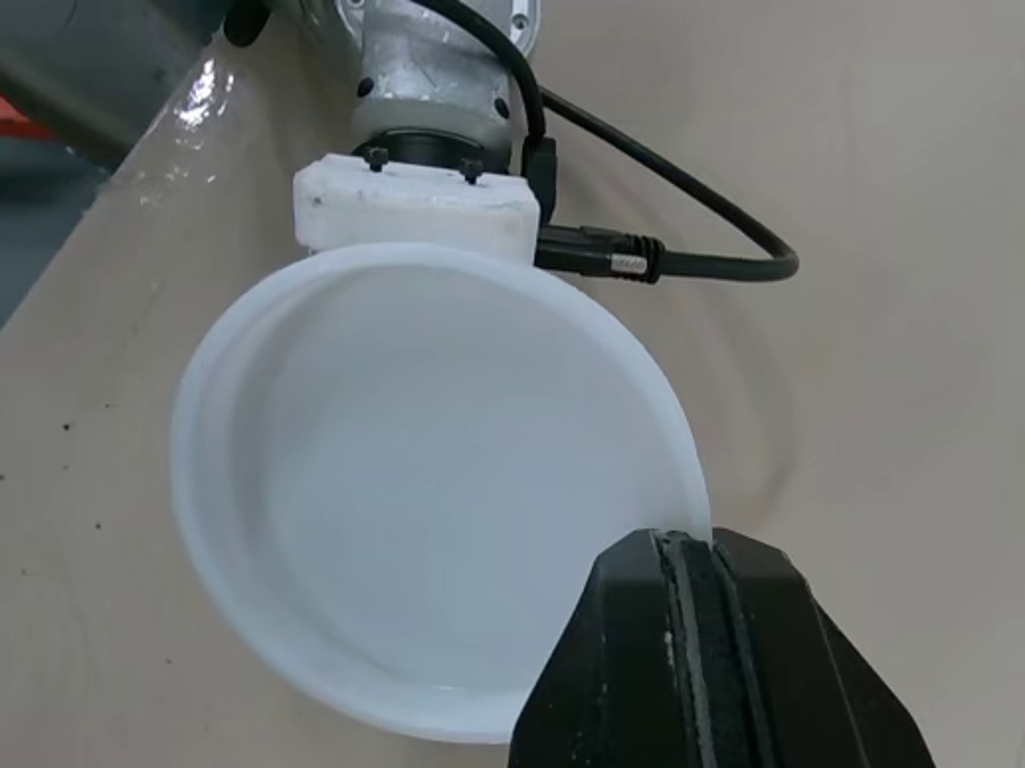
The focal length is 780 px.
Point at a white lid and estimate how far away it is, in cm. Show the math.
Location: (420, 430)
Opposite edges: (248, 642), (591, 299)
Apparent size = sqrt((591 - 248)^2 + (642 - 299)^2) = 485 px
Physical size ≈ 6.5 cm
Distance from the camera = focal length * physical size / apparent size = 780 * 6.5 / 485 = 10.5 cm
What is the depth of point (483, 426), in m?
0.11
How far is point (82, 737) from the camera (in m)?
0.21
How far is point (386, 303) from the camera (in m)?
0.10
